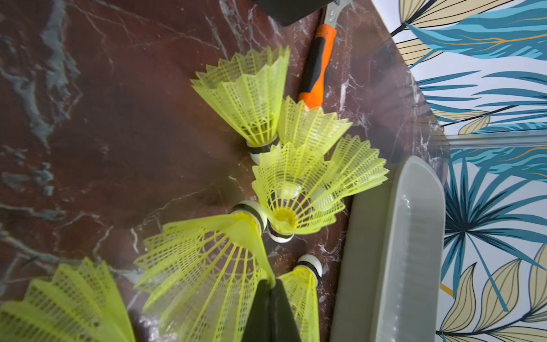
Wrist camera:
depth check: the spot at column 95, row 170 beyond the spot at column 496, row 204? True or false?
False.

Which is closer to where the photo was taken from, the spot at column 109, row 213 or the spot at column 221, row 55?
spot at column 109, row 213

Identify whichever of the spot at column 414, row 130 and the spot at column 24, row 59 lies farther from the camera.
spot at column 414, row 130

